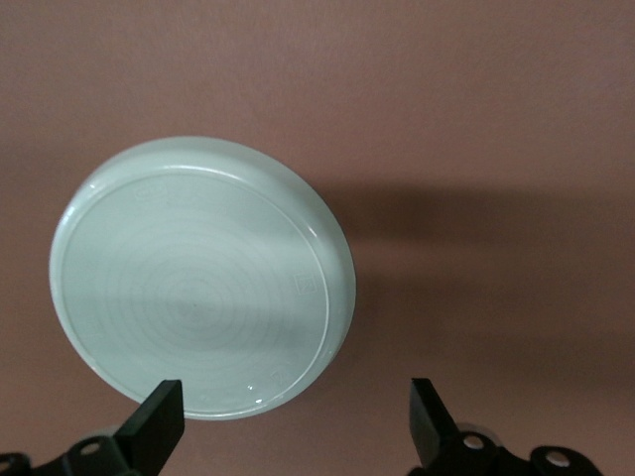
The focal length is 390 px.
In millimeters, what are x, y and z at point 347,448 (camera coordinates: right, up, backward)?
(19, -143, -265)

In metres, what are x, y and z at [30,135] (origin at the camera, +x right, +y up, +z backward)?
(-0.158, 0.058, -0.208)

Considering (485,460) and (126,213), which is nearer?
(485,460)

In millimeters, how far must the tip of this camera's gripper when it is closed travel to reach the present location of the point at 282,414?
109

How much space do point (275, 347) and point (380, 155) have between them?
120mm

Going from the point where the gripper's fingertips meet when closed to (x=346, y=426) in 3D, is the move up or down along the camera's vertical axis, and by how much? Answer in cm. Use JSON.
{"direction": "down", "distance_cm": 6.3}

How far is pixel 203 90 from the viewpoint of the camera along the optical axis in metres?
0.196

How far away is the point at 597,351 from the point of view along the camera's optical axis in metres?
0.232

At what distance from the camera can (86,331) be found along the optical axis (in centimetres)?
21.8

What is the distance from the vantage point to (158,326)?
0.215 m

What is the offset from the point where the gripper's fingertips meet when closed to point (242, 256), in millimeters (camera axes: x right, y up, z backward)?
(-30, 55, -34)

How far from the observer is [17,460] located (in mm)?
99

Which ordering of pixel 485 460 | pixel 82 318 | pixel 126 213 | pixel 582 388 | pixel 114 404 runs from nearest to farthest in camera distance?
pixel 485 460, pixel 126 213, pixel 82 318, pixel 582 388, pixel 114 404

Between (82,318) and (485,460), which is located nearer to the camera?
(485,460)

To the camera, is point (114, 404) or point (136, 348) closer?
point (136, 348)

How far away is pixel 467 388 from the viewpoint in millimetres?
244

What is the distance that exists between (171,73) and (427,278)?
0.177 meters

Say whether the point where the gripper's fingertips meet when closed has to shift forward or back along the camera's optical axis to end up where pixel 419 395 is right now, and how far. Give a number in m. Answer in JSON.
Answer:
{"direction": "back", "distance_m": 0.030}

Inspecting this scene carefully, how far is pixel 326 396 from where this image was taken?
25.1 centimetres

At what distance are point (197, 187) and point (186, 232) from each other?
2.5 cm

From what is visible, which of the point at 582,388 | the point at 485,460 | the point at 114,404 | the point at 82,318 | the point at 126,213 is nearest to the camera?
the point at 485,460

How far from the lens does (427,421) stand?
0.123 m

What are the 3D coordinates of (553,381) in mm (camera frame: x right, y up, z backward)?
(146, -88, -240)

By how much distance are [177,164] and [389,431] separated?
8.47 inches

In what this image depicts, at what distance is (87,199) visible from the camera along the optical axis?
0.192 metres

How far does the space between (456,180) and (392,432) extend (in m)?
0.172

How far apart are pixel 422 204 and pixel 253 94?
106 mm
